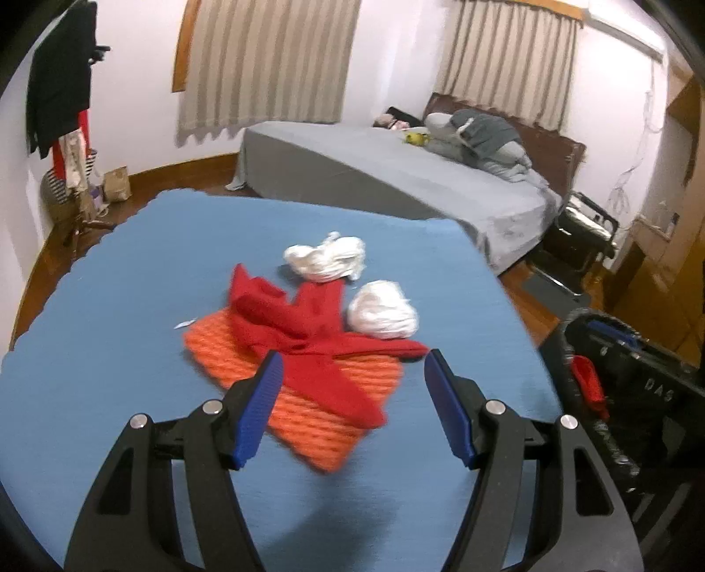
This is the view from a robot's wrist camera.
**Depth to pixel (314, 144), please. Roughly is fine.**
Approximately 1.2 m.

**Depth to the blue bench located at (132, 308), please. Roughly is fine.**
Approximately 0.2 m.

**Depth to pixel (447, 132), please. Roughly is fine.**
Approximately 1.6 m.

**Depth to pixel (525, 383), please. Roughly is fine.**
Approximately 0.2 m.

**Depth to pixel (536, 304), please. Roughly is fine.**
Approximately 1.3 m.

